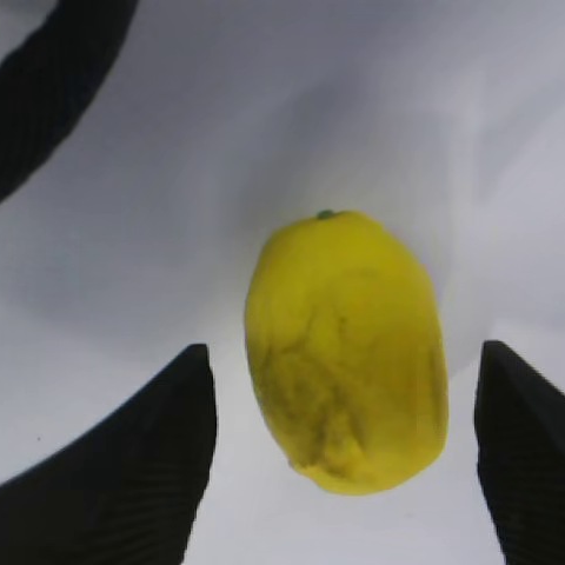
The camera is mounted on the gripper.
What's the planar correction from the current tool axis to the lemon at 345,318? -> 0.0 in right / 0.4 in up
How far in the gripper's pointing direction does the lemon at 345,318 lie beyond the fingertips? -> 0.3 in
